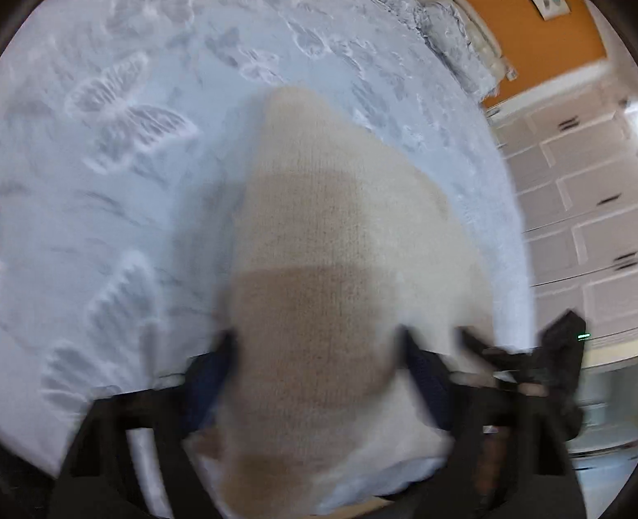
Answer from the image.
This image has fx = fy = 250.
Operator: farther from camera: the spot at pixel (x=142, y=112) than the spot at pixel (x=435, y=362)? (Y/N)
Robot: Y
Operator: What is the distance between the camera and the pale blue bedspread located at (x=111, y=200) (cm)?
Robot: 10.6 cm
Operator: How far is the spot at pixel (x=435, y=362) away from the pale blue bedspread located at (x=111, y=200) (cm)?
Robot: 18.0 cm
Operator: How much distance separates the camera from the spot at pixel (x=212, y=74) (cm)?
Robot: 15.9 cm
Operator: checking depth order, the spot at pixel (x=141, y=337) or the spot at pixel (x=344, y=81) nearer the camera?
Robot: the spot at pixel (x=141, y=337)
Operator: Please tell me whether the spot at pixel (x=156, y=245) or the spot at pixel (x=238, y=71) is farther from the camera.
Robot: the spot at pixel (x=238, y=71)
Operator: Tell me the distance between the spot at pixel (x=156, y=245) and the spot at pixel (x=142, y=112). (Unit: cm)
Robot: 10.0 cm
